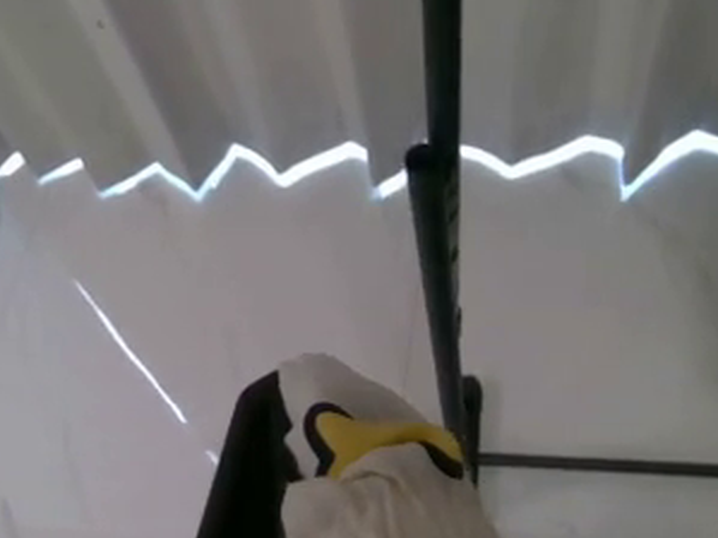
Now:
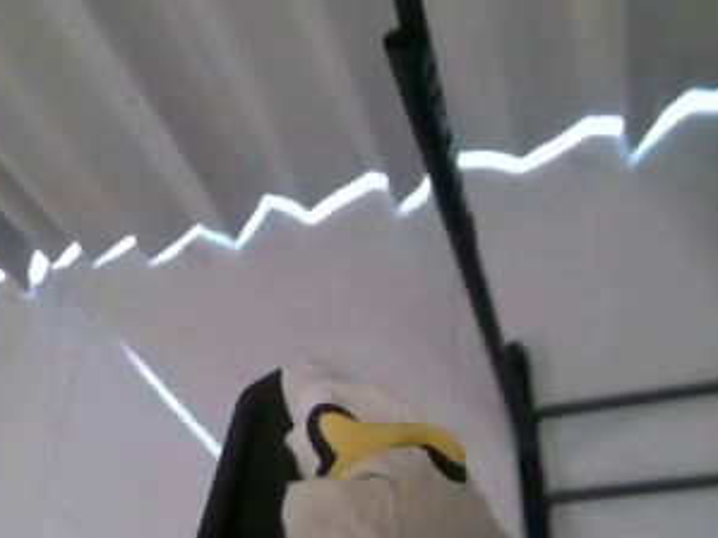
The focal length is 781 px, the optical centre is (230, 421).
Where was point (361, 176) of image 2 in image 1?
[340, 144]
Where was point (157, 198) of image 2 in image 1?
[116, 128]
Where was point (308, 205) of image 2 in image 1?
[280, 167]
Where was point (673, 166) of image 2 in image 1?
[665, 207]
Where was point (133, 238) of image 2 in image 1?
[81, 161]
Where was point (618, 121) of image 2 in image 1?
[620, 148]
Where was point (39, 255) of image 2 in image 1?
out of view
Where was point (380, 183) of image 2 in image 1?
[359, 155]
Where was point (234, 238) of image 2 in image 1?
[195, 186]
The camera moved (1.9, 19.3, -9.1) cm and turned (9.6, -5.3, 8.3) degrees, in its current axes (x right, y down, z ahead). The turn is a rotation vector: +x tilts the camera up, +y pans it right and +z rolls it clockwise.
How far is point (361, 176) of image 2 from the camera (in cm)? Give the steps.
Match in image 1: (340, 144)
Lens distortion: small
With the camera's turn undone = (340, 144) rotated by (-9.6, 5.3, -8.3) degrees = (377, 264)
Disparity in y = 264 − 176 = 88 px
Pixels from centre = 264 − 421 = -157 px
Depth = (focal length × move down − pixels from centre × move ahead) ÷ disparity = (781 × 19.3 − (-157) × (-9.1)) ÷ 88 = (15073.3 − 1428.7) ÷ 88 = 13644.6 ÷ 88 = 155.1 cm
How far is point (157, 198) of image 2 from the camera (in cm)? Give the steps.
Match in image 1: (116, 128)
Lens distortion: small
With the camera's turn undone = (116, 128) rotated by (-9.6, 5.3, -8.3) degrees = (163, 285)
Disparity in y = 285 − 198 = 87 px
Pixels from centre = 285 − 421 = -136 px
Depth = (focal length × move down − pixels from centre × move ahead) ÷ disparity = (781 × 19.3 − (-136) × (-9.1)) ÷ 87 = (15073.3 − 1237.6) ÷ 87 = 13835.7 ÷ 87 = 159.0 cm
